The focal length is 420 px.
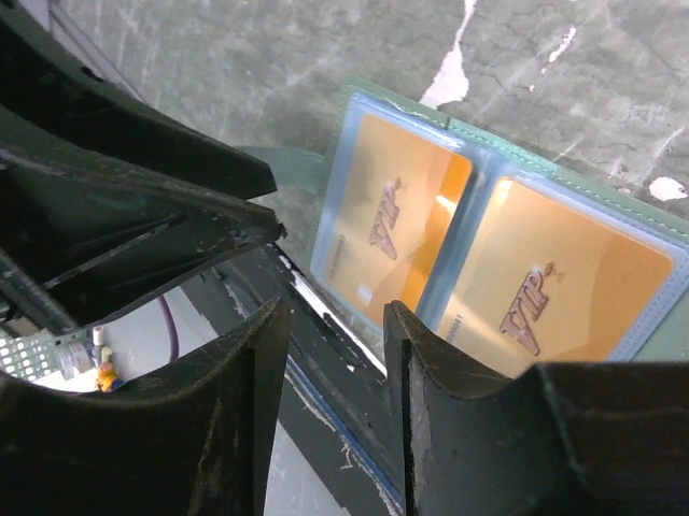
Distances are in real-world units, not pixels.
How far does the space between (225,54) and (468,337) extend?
219 mm

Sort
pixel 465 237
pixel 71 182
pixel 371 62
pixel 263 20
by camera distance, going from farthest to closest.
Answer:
pixel 263 20 → pixel 371 62 → pixel 465 237 → pixel 71 182

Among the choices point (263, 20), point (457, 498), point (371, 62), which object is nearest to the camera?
point (457, 498)

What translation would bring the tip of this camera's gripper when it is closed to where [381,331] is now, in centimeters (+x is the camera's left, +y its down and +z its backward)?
(-1.7, 2.1, -5.9)

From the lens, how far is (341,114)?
198 millimetres

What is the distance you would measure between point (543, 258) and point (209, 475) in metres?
0.114

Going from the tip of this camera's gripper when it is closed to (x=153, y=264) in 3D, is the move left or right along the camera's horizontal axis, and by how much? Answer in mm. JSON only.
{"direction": "left", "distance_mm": 71}

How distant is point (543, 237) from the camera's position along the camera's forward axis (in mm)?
134

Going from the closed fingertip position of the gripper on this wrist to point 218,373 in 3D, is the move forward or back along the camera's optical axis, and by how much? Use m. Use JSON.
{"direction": "back", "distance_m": 0.068}

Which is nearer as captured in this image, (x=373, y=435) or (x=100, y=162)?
(x=100, y=162)

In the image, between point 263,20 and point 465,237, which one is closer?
point 465,237

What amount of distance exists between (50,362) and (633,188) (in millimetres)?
877

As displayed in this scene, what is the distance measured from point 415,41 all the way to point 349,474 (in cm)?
23.2

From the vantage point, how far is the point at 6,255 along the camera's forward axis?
0.126 m

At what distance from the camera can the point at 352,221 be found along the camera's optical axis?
0.192 m

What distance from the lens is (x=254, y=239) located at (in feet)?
0.534

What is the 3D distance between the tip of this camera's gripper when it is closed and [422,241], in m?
0.041

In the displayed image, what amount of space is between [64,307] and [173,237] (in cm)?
4.4

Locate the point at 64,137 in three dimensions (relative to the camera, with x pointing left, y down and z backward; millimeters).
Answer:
(111, -45, -161)

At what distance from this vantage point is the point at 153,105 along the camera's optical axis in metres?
0.348

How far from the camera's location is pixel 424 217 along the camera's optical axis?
163 millimetres

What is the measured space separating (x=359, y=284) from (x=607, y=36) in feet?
0.422

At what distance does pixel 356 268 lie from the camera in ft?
0.640

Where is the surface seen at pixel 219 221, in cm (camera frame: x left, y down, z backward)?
(4.8, -1.2, -15.3)

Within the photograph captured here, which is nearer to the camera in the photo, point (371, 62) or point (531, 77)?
point (531, 77)

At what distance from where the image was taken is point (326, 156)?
0.696 ft

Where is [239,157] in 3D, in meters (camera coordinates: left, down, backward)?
(0.049, -0.042, -0.181)
